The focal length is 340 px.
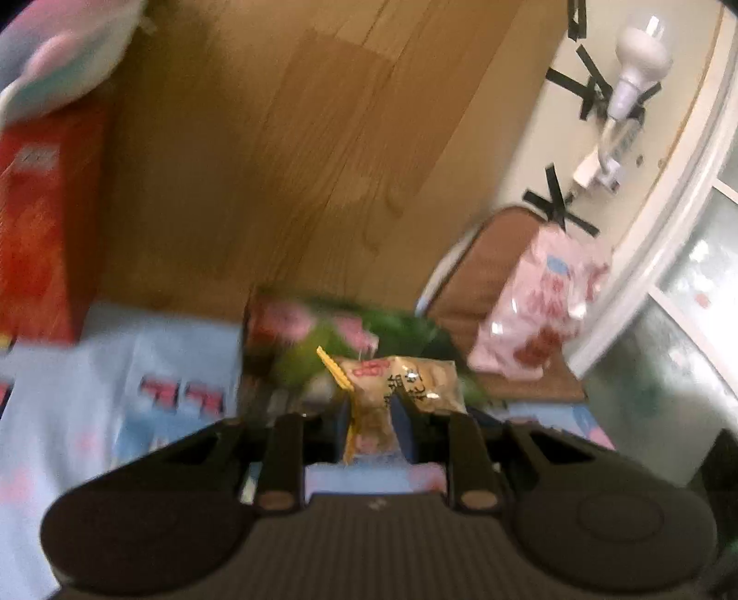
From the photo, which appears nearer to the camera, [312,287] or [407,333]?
[407,333]

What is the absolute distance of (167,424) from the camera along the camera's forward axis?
217mm

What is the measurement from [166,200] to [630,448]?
83.6 centimetres

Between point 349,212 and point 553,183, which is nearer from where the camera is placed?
point 349,212

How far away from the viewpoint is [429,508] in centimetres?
5.7

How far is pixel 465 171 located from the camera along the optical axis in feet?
1.126

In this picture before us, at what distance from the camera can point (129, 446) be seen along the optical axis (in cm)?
18.6

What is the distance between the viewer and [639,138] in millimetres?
399

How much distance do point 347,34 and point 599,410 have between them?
74.8cm

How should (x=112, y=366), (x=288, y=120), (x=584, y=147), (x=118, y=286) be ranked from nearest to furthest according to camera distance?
1. (x=112, y=366)
2. (x=288, y=120)
3. (x=118, y=286)
4. (x=584, y=147)

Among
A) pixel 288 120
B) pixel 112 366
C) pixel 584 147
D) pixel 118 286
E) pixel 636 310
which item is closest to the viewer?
pixel 112 366

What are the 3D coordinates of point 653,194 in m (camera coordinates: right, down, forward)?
(0.546, -0.243, 0.481)

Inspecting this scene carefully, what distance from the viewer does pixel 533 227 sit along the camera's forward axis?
0.430 metres

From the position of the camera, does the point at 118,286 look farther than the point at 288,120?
Yes

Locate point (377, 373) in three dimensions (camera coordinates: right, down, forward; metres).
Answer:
(0.000, 0.026, 0.158)

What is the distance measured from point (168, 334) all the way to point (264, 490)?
0.286 metres

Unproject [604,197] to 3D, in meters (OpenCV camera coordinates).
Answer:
(0.389, -0.204, 0.466)

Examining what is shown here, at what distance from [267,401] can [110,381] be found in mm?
154

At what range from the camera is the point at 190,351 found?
28.4 centimetres

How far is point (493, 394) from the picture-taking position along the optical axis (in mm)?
427

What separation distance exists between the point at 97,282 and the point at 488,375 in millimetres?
499

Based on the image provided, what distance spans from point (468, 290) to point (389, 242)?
149mm

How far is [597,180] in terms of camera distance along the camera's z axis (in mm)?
371
